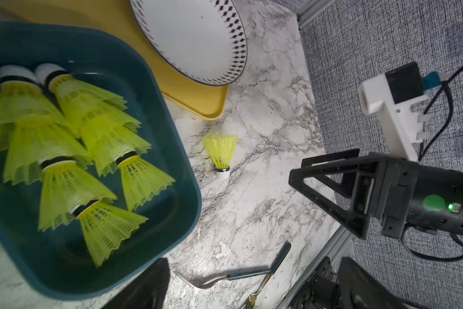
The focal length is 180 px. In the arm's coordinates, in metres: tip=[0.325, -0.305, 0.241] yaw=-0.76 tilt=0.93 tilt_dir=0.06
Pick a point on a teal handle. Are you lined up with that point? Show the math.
Teal handle: at (287, 245)
Where the gripper would land, going straight down: (146, 221)
Gap right in the image ≈ 0.316 m
Gap up in the image ≈ -0.082 m
Image right, in the arm's axes = (cos(yaw), sin(yaw)) = (cos(-0.76), sin(-0.76)) = (0.725, -0.689)
Image up, in the arm's axes = (-sin(yaw), cos(yaw)) = (0.689, 0.725)
Move = gap right × image right + gap up × image up = 0.316 × (0.725, -0.689) + (-0.082) × (0.689, 0.725) = (0.173, -0.277) m
Goal = tip + move = (0.325, -0.305) + (0.173, -0.277) = (0.498, -0.582) m
Distance to move = √(0.173² + (-0.277)²) = 0.327 m
Lined up (within 0.02 m)? 0.327 ≥ 0.02, so no
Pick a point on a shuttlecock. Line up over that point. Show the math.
Shuttlecock: at (109, 224)
Where the gripper would land, going straight down: (146, 221)
Gap right in the image ≈ -0.046 m
Gap up in the image ≈ 0.005 m
Image right, in the arm's axes = (cos(yaw), sin(yaw)) = (cos(-0.76), sin(-0.76)) = (0.725, -0.689)
Image up, in the arm's axes = (-sin(yaw), cos(yaw)) = (0.689, 0.725)
Move = gap right × image right + gap up × image up = -0.046 × (0.725, -0.689) + 0.005 × (0.689, 0.725) = (-0.030, 0.035) m
Goal = tip + move = (0.325, -0.305) + (-0.030, 0.035) = (0.295, -0.270) m
Distance to move = √((-0.030)² + 0.035²) = 0.046 m
Lined up to begin with (within 0.02 m)? 0.046 ≥ 0.02, so no
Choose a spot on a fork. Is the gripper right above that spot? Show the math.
Fork: at (250, 302)
Where the gripper would land, going straight down: (146, 221)
Gap right in the image ≈ 0.197 m
Gap up in the image ≈ -0.167 m
Image right, in the arm's axes = (cos(yaw), sin(yaw)) = (cos(-0.76), sin(-0.76)) = (0.725, -0.689)
Image up, in the arm's axes = (-sin(yaw), cos(yaw)) = (0.689, 0.725)
Move = gap right × image right + gap up × image up = 0.197 × (0.725, -0.689) + (-0.167) × (0.689, 0.725) = (0.028, -0.257) m
Goal = tip + move = (0.325, -0.305) + (0.028, -0.257) = (0.353, -0.562) m
Distance to move = √(0.028² + (-0.257)²) = 0.259 m
Lined up (within 0.02 m)? 0.259 ≥ 0.02, so no
